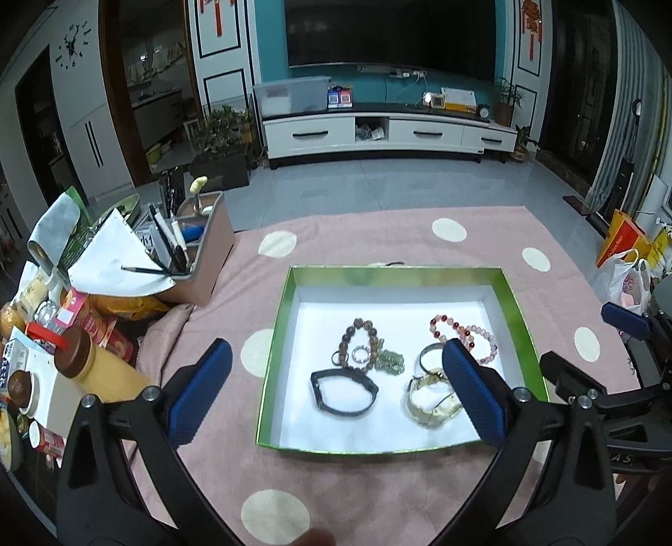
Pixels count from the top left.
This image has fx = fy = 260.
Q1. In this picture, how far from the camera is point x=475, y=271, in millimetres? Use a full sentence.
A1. The z-distance from the camera to point x=475, y=271 is 295 millimetres.

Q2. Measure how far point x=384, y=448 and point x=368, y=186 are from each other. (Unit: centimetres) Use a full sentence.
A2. Point x=368, y=186 lies at a distance from point x=384, y=448 of about 145 centimetres.

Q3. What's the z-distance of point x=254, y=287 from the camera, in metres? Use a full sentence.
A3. The distance between the lens and point x=254, y=287 is 0.38 metres.

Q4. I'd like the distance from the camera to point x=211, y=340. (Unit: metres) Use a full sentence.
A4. Relative to the camera, point x=211, y=340 sits at a depth of 0.31 metres.

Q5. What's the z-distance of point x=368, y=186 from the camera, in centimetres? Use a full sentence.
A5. The range from the camera to point x=368, y=186 is 149 centimetres.

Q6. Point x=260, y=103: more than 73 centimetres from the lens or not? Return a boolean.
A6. true

